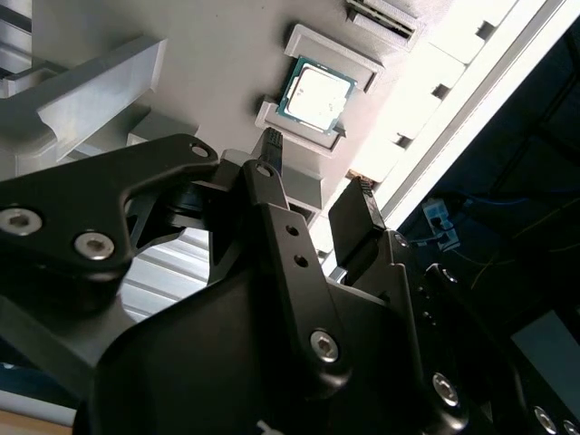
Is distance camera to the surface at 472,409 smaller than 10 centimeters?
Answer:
Yes.
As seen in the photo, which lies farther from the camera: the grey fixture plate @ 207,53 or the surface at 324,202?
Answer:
surface at 324,202
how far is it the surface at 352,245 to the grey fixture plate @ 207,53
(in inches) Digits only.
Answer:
6.0
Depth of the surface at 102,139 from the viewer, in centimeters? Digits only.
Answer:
25.3
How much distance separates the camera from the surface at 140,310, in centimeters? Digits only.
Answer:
37.4
